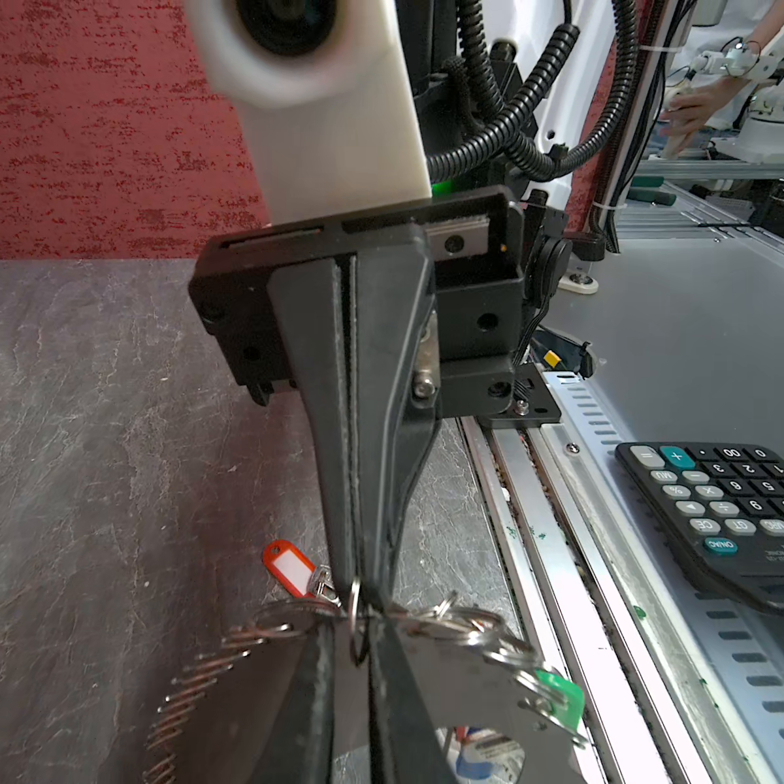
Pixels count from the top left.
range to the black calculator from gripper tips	29 cm
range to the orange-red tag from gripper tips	20 cm
